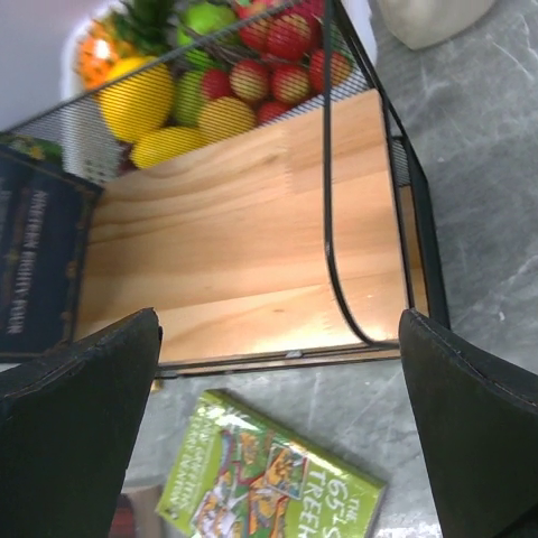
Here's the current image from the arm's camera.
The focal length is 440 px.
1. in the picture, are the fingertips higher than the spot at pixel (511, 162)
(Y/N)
N.
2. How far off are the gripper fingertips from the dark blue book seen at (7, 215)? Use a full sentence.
The dark blue book seen at (7, 215) lies roughly 0.242 m from the fingertips.
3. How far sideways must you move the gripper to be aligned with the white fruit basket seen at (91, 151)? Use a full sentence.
The arm's lateral step to align the jaws with the white fruit basket seen at (91, 151) is 0.230 m left.
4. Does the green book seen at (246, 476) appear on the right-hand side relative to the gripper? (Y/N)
N
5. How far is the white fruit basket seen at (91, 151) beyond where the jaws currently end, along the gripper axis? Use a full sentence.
Along the tool axis, the white fruit basket seen at (91, 151) sits beyond the tool tip by 0.340 m.
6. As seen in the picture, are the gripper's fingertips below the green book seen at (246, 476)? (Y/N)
N.
